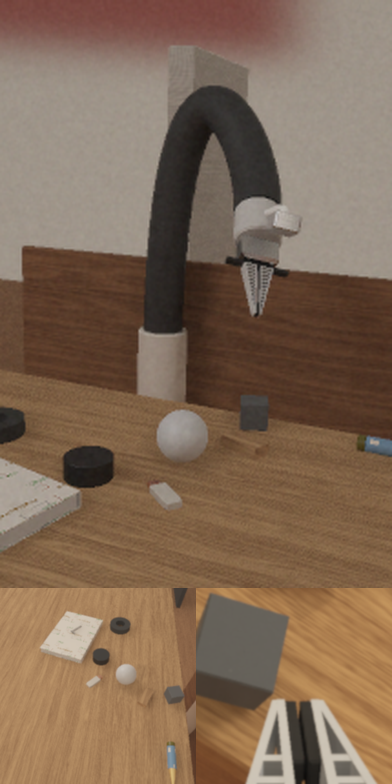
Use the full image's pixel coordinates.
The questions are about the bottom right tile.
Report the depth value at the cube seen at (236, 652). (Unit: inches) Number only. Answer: 8.4
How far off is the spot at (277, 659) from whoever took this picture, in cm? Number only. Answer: 21.8
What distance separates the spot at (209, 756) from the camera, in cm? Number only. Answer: 25.5
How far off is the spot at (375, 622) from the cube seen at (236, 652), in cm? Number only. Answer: 9.2
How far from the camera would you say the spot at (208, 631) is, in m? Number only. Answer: 0.212
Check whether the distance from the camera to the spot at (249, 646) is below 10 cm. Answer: No
